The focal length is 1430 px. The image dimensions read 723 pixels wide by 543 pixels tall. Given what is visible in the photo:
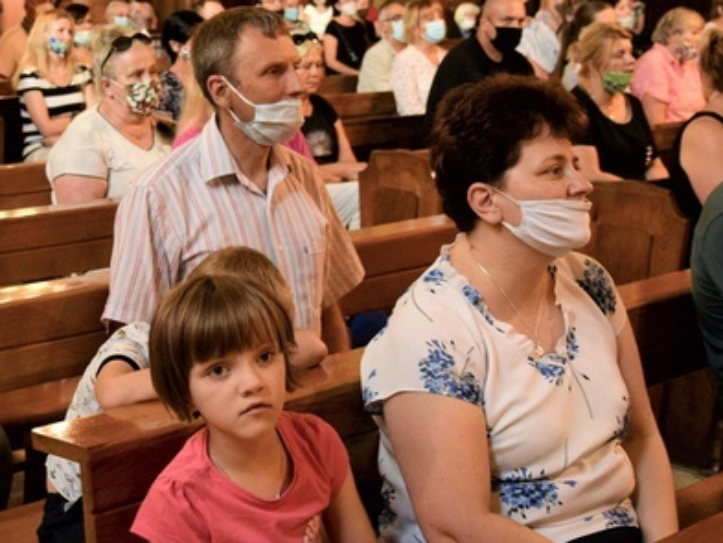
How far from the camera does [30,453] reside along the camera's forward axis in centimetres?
374

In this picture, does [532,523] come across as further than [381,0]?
No

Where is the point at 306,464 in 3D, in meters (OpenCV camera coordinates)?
(-0.08, 0.29, 2.16)

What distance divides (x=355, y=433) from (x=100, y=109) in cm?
242

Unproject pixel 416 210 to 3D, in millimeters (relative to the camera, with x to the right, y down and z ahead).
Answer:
(209, -231, 5466)

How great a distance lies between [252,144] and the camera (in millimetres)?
2896

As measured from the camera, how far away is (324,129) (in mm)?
6138

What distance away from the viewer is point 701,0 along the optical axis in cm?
1736

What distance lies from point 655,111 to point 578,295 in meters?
5.08

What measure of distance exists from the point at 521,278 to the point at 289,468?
19.4 inches

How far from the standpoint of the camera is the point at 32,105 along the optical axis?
21.3ft

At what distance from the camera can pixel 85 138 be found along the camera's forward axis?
15.1 feet

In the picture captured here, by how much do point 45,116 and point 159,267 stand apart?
390 cm

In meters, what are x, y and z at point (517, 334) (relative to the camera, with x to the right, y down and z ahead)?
(0.25, 0.10, 2.29)

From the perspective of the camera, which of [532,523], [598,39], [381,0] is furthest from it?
[381,0]

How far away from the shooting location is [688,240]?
4524 millimetres

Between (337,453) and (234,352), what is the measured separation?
1.05 feet

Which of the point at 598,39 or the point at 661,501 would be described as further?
the point at 598,39

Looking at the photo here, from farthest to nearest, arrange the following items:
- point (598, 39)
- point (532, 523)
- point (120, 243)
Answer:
point (598, 39) → point (120, 243) → point (532, 523)

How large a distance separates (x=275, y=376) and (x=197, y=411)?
197 millimetres

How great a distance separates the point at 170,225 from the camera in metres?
2.81

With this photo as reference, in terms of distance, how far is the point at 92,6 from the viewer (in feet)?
51.4
